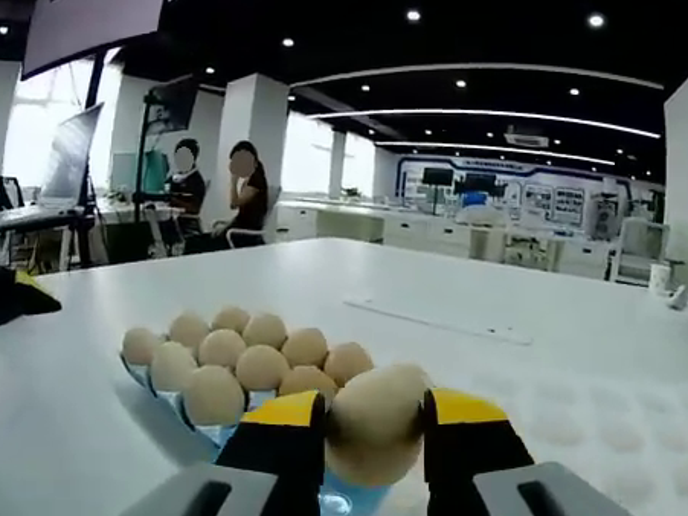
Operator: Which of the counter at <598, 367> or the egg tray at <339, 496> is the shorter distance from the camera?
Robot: egg tray
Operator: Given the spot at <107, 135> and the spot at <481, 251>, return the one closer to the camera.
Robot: spot at <481, 251>
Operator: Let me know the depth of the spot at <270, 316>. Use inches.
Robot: 11.6
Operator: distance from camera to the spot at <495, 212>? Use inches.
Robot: 103.5
